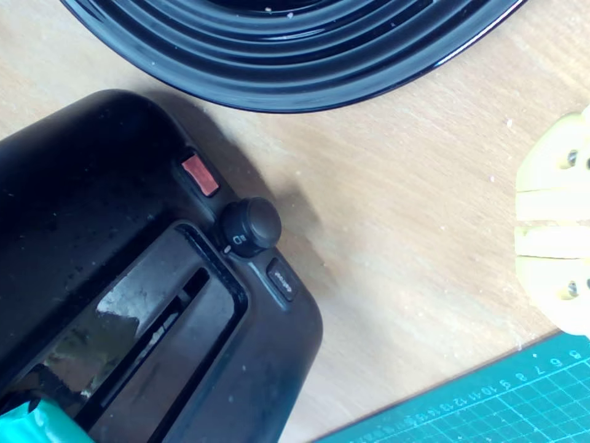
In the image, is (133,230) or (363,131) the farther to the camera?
(363,131)

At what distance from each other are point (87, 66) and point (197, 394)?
26.9cm

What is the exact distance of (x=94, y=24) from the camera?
288mm

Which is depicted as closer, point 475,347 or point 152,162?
point 152,162

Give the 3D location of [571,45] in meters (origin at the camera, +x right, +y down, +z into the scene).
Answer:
(0.128, -0.081, 0.221)

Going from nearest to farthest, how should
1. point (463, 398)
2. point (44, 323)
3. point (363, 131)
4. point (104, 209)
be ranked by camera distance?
1. point (44, 323)
2. point (104, 209)
3. point (363, 131)
4. point (463, 398)

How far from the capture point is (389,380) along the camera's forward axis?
39.3cm

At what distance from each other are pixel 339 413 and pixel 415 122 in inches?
11.92

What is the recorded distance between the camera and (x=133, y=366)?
0.206 m

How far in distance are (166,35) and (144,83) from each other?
0.225 ft

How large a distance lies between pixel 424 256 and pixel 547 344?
0.096 m

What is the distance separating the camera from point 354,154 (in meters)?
0.296

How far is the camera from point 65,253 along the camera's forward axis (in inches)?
7.92

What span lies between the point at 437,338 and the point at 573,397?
0.094 m

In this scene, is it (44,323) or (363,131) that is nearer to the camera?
(44,323)

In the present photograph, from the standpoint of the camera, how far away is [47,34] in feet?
1.149

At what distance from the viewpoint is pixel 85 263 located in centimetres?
20.6

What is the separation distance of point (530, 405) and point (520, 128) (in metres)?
0.211

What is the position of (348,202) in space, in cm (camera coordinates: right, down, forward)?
(3.7, -1.3, 31.7)

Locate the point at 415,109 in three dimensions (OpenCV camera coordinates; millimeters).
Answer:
(68, -63, 267)

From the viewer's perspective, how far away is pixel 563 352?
1.005 feet

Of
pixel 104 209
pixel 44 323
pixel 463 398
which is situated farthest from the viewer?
pixel 463 398

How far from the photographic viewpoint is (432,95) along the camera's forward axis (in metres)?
0.259
